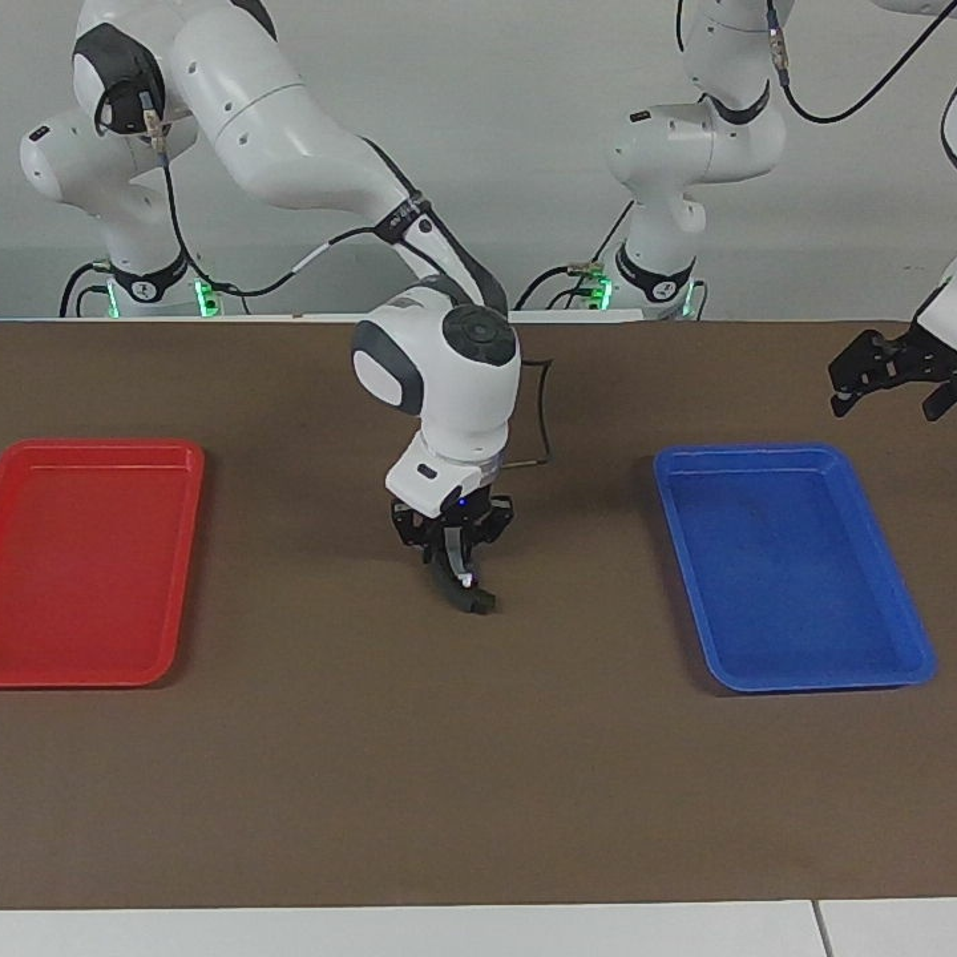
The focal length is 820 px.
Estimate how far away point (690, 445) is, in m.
1.079
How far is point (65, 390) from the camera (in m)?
1.148
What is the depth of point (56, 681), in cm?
89.2
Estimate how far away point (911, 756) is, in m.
0.877
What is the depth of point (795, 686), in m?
0.907
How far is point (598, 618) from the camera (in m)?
0.965
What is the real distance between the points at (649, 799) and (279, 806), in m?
0.382
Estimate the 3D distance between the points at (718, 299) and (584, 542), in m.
1.328
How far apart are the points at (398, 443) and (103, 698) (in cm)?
48.2
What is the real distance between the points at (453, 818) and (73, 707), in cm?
42.5
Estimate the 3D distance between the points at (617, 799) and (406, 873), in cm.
23.0
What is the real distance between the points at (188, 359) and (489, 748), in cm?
69.2
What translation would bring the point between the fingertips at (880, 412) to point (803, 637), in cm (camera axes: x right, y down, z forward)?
0.1, 24.9, 15.7
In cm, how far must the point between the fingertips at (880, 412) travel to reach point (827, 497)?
29.6
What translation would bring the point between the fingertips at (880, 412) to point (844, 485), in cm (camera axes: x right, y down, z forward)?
11.0, 7.3, 26.9
